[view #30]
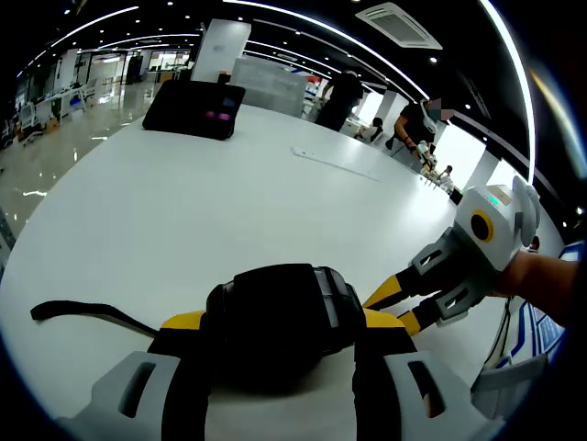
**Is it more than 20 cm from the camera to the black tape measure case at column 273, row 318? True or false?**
False

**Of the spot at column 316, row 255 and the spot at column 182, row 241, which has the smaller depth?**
The spot at column 182, row 241 is the nearer one.

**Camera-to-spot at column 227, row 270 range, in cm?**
About 17.5 cm from the camera.

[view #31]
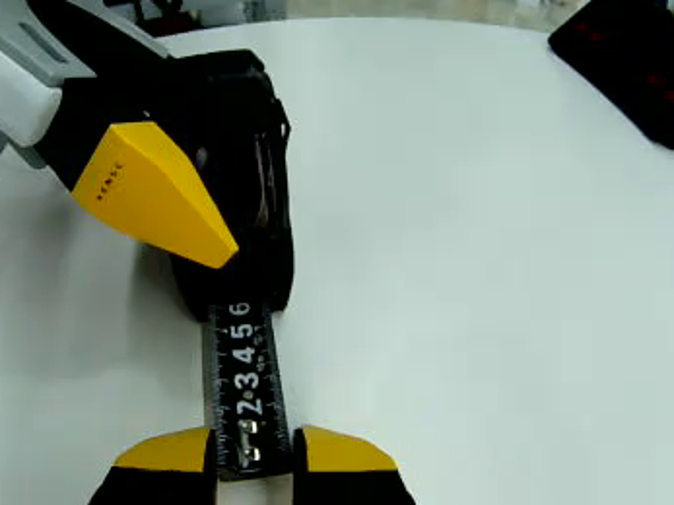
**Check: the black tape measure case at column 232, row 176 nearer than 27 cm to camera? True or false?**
True

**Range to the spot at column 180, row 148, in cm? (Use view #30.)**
About 31.9 cm.

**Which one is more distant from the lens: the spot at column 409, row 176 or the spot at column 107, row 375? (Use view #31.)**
The spot at column 409, row 176, I'd say.

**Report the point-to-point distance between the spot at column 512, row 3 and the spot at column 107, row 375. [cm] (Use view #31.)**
Just about 449.6 cm.

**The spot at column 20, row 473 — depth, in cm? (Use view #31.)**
It's 10.2 cm away.

